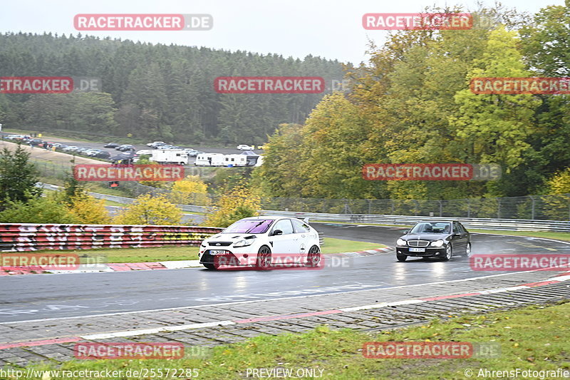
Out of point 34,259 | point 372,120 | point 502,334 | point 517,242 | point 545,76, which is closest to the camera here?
point 502,334

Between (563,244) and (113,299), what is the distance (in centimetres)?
2791

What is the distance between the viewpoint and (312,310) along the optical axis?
10484 mm

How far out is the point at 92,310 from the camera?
33.2ft

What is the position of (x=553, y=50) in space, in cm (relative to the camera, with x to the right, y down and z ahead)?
(2326, -1201, 5644)

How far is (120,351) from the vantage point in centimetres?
677

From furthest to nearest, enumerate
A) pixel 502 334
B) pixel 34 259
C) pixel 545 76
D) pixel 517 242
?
pixel 545 76 > pixel 517 242 > pixel 34 259 > pixel 502 334

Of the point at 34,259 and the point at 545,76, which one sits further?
the point at 545,76

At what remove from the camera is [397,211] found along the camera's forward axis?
61.5 m

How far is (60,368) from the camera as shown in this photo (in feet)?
19.4

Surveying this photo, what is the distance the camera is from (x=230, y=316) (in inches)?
380

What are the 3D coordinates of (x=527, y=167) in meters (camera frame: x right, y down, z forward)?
(21.70, -1.98, 58.38)

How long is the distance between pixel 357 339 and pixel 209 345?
5.78ft

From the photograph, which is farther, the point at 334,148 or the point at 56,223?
the point at 334,148

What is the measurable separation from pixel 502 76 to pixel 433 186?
12.8 meters

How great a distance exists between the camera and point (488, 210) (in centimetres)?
5322

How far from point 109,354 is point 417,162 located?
58.3 meters

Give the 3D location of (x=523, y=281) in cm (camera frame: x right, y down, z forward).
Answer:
(572, 219, 1566)

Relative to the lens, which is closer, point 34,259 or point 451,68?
point 34,259

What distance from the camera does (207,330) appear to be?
27.6 ft

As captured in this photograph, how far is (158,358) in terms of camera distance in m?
6.41

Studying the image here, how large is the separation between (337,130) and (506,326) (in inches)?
2561

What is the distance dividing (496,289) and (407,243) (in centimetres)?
970
